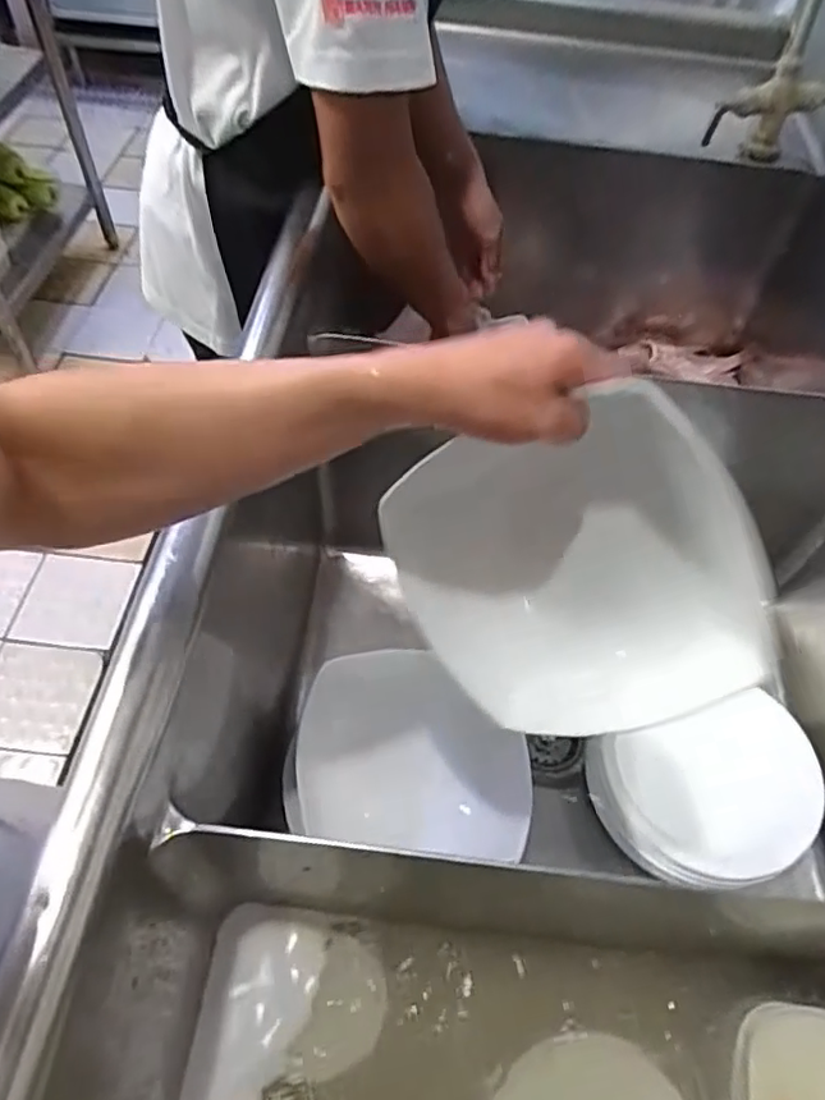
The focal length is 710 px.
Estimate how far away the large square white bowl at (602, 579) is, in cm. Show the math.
Edge pixels: (420, 633), (750, 510)
Physical size: about 23.3 cm
Size in the image = sqrt((750 - 420)^2 + (633 - 510)^2) = 352 px
Distance = focal length * physical size / size in the image = 710 * 23.3 / 352 = 47.0 cm
